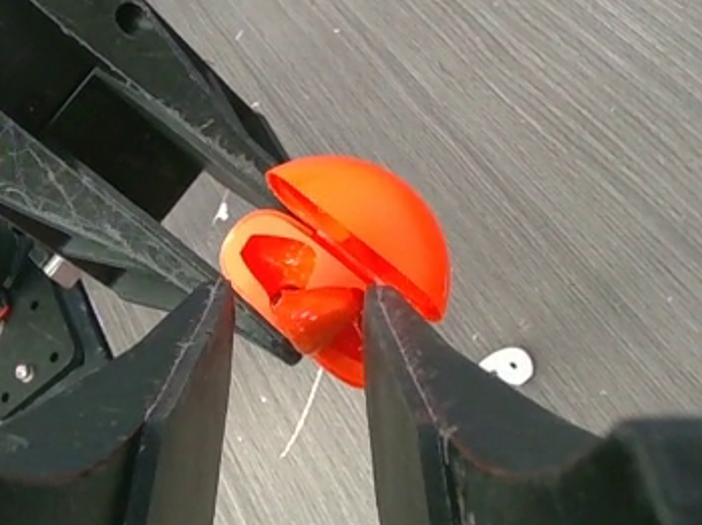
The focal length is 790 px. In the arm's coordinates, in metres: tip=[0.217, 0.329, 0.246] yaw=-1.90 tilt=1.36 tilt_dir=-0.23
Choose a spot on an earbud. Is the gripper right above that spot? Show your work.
Earbud: at (322, 312)
Going straight down, the gripper lands at: (521, 469)
Offset right in the image ≈ -0.001 m
Offset up in the image ≈ 0.004 m
Image right, in the arm's axes = (cos(yaw), sin(yaw)) = (cos(-1.90), sin(-1.90)) = (-0.323, -0.946)
Image up, in the arm's axes = (-sin(yaw), cos(yaw)) = (0.946, -0.323)
Move = offset right × image right + offset up × image up = -0.001 × (-0.323, -0.946) + 0.004 × (0.946, -0.323) = (0.004, 0.000) m
New position = tip + move = (0.217, 0.329) + (0.004, 0.000) = (0.221, 0.329) m
Length of the move = √(0.004² + 0.000²) = 0.004 m
Lined up (within 0.02 m)? 0.004 < 0.02, so yes
